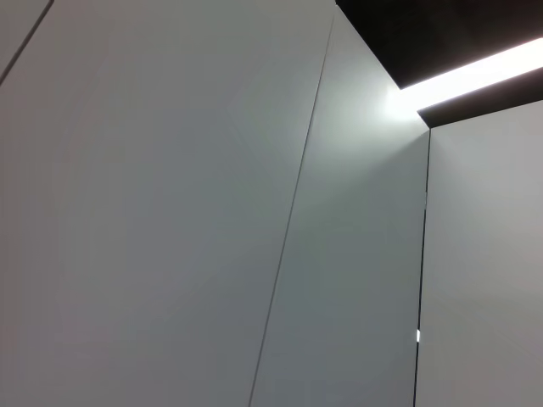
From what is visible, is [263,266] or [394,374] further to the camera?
[394,374]

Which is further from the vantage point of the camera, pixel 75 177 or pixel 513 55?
pixel 513 55

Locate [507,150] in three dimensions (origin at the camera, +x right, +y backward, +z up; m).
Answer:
(0.495, -1.069, 0.113)

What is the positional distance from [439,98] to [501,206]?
211.9cm

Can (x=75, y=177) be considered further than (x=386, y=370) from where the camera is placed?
No

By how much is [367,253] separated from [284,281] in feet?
0.83

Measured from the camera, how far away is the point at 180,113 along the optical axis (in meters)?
0.61

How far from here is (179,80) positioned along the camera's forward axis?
2.043 ft

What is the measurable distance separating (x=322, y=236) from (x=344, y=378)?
8.48 inches

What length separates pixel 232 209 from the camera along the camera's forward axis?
2.148 feet

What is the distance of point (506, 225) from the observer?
98.5cm

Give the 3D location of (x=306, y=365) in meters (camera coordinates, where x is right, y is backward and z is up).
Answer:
(0.056, -0.714, -0.220)

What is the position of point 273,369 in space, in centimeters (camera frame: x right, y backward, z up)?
(1.0, -65.8, -20.8)

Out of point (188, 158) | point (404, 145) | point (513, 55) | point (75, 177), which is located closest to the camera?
point (75, 177)

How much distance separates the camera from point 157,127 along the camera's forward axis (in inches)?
22.91

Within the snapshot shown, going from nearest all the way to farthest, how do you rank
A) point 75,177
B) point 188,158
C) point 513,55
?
1. point 75,177
2. point 188,158
3. point 513,55

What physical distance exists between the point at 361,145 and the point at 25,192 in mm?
653

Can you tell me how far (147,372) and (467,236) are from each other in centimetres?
74.6

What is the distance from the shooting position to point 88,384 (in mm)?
464

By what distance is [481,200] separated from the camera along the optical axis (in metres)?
1.06

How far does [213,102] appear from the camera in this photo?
2.176 feet

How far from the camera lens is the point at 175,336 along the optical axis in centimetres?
54.7

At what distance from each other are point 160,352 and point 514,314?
25.31 inches
